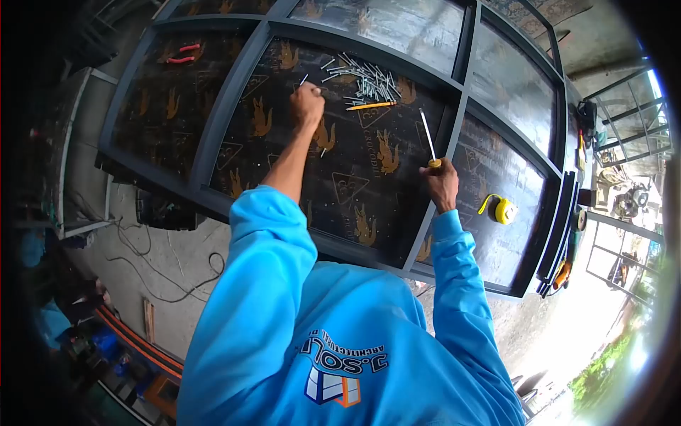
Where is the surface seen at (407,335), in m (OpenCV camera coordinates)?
(0.083, 0.175, 0.258)

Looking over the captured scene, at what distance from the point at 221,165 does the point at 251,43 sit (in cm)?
34.6

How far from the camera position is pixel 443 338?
30.9 cm

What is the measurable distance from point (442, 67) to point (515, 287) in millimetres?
817

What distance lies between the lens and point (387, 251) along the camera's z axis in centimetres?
55.4

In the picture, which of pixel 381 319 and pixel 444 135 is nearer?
pixel 381 319

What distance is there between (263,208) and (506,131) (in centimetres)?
70.9

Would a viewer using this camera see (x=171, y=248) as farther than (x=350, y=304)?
Yes

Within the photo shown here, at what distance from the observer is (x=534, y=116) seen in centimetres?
54.3

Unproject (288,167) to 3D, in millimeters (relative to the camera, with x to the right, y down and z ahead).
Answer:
(-91, -65, 322)

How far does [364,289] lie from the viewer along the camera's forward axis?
1.183 feet

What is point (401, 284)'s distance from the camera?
17.67 inches

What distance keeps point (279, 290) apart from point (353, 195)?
1.162 ft

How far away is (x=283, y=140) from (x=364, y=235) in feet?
1.022

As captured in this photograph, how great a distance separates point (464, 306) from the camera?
315 mm

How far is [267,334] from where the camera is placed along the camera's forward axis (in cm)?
15.5

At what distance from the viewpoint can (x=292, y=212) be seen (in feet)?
0.918

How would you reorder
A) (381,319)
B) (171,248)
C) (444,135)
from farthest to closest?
1. (171,248)
2. (444,135)
3. (381,319)

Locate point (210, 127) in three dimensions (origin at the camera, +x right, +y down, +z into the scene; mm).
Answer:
(-341, -204, 433)

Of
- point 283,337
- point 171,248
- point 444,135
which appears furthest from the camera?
point 171,248

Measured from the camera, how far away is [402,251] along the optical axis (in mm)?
552

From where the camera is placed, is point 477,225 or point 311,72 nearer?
point 311,72

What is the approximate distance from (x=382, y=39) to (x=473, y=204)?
54.8 cm
